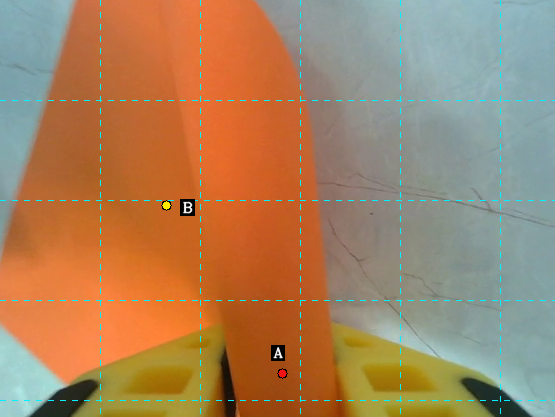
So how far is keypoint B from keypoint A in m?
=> around 0.086m
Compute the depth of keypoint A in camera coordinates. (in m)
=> around 0.066m
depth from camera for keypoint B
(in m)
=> around 0.134m
